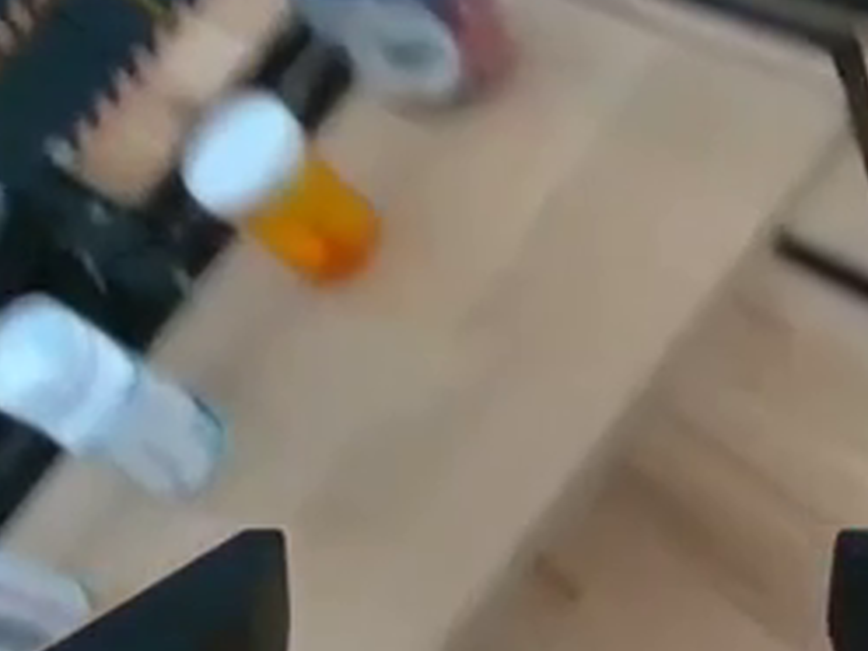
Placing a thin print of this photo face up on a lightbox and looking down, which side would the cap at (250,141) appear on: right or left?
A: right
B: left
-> B
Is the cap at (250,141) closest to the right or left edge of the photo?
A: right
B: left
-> B
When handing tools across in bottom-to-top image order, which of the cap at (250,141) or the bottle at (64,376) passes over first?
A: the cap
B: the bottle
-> B
